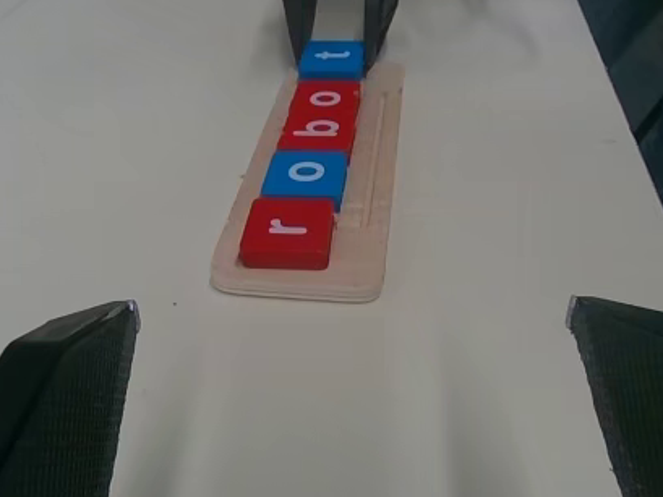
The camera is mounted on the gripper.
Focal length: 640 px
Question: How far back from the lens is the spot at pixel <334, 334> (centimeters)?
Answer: 18.6 centimeters.

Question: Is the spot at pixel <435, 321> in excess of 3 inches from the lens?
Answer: Yes.

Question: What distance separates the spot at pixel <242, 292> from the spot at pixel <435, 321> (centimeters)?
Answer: 6.0 centimeters.

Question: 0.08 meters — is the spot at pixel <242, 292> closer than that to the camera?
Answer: No.

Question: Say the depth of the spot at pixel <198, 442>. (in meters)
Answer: 0.160 meters.

